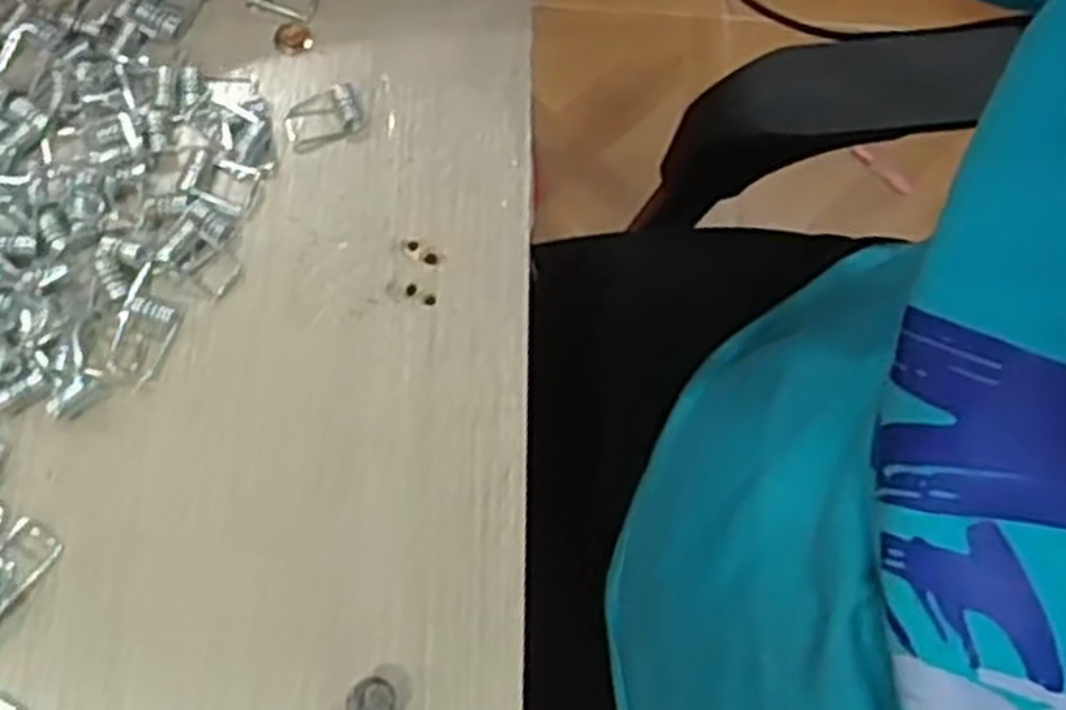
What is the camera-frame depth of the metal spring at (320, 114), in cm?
30.9
